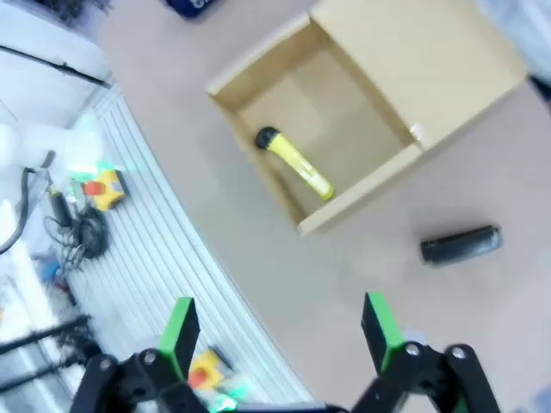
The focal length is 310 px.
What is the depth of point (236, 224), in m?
0.50
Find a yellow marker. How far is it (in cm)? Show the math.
Position in the image: (294, 164)
Edges: (259, 132), (334, 192)
Size in pixels = sqrt((334 - 259)^2 + (192 - 132)^2) = 96 px
Physical size: about 14.5 cm
Distance from the camera = focal length * physical size / size in pixels = 310 * 14.5 / 96 = 46.8 cm
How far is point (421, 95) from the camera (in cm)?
32.3
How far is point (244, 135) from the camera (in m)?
0.44
